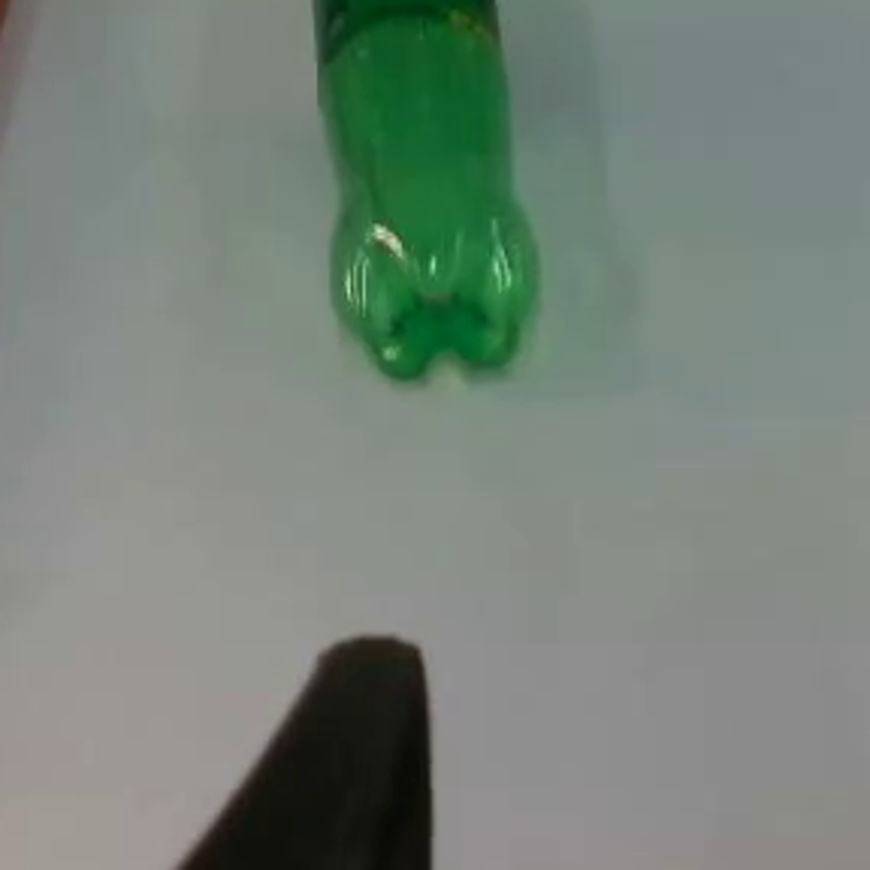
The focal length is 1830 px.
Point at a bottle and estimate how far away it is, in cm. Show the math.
Location: (433, 255)
Endpoints: (322, 87), (506, 75)
Size in the image = sqrt((506 - 322)^2 + (87 - 75)^2) = 184 px
Physical size ≈ 5.7 cm
Depth = focal length * physical size / size in the image = 1830 * 5.7 / 184 = 56.7 cm
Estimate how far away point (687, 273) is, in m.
0.57
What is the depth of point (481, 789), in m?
0.47
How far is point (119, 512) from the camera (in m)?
0.53
